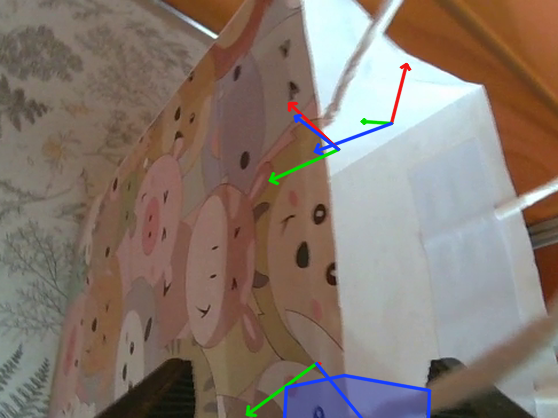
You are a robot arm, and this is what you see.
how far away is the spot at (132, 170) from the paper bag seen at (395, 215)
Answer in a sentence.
Taking depth into account, the paper bag seen at (395, 215) and the spot at (132, 170) are 141 mm apart.
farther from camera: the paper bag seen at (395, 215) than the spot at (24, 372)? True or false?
False.
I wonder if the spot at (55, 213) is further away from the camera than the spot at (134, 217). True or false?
True.
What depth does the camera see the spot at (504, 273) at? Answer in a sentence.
The camera is separated from the spot at (504, 273) by 179 mm.
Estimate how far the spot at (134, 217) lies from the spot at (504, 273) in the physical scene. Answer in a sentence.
The actual distance between the spot at (504, 273) and the spot at (134, 217) is close to 173 mm.
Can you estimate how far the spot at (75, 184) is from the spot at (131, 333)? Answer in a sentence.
The distance from the spot at (131, 333) to the spot at (75, 184) is 191 mm.
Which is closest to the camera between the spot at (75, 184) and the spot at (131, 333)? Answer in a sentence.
For the spot at (75, 184) versus the spot at (131, 333), closer to the camera is the spot at (131, 333).
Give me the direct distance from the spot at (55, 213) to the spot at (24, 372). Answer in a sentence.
The distance separating the spot at (55, 213) and the spot at (24, 372) is roughly 112 mm.
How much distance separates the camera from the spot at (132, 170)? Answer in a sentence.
The spot at (132, 170) appears at a camera distance of 246 mm.
